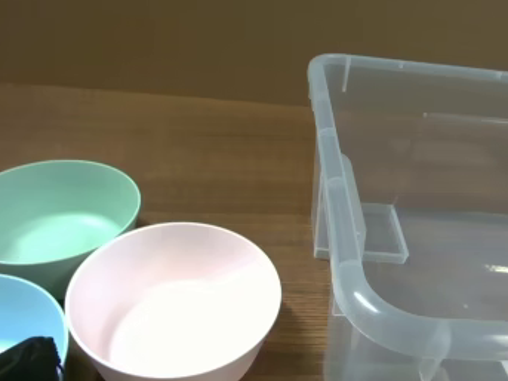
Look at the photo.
Measured left/right from the fingertips, the green bowl seen at (52, 206) sits 18.8 centimetres to the left.
Aligning the TCP with the pink bowl seen at (175, 292) requires a shift to the left.
The gripper's remaining advance to be level with the green bowl seen at (52, 206) is 26.0 centimetres.
Judging by eye, the pink bowl seen at (175, 292) is 32.2 centimetres from the camera.
